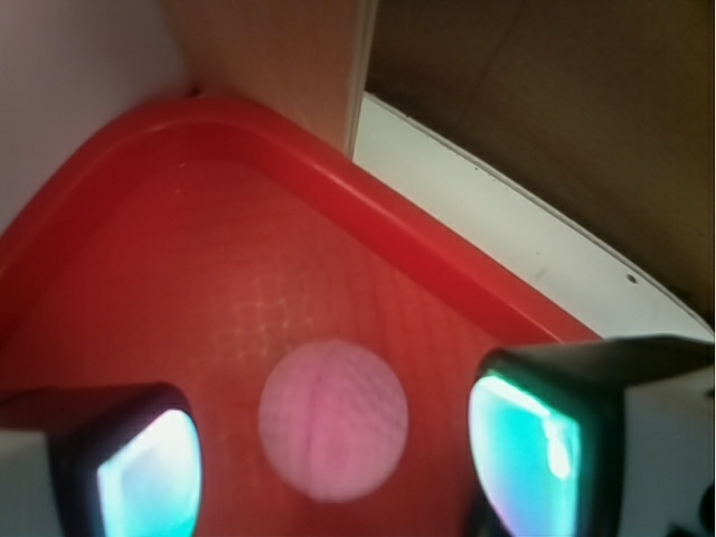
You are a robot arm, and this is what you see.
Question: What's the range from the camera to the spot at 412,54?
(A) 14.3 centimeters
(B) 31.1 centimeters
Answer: A

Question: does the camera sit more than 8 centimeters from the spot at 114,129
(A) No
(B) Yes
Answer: B

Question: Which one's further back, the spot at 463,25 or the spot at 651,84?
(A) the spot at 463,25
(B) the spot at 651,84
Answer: A

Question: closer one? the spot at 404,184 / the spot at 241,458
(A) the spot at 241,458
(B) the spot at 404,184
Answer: A

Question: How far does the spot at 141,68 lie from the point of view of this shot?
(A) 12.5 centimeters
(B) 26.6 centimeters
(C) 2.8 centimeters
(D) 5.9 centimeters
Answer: A

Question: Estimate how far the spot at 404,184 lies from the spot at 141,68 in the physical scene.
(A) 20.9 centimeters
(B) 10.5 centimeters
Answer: B

